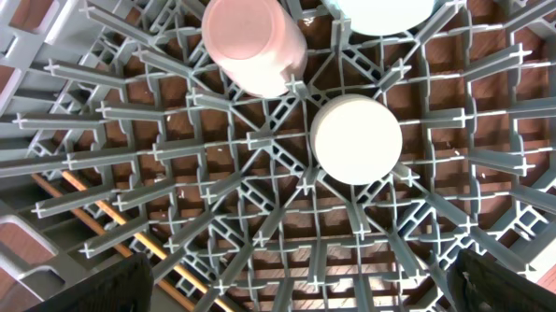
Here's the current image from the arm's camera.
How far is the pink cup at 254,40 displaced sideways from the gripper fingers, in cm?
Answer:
2.7 cm to the left
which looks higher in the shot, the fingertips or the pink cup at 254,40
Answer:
the pink cup at 254,40
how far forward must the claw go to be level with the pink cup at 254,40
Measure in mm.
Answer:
137 mm
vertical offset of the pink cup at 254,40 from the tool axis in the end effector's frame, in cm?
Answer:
6.4 cm up
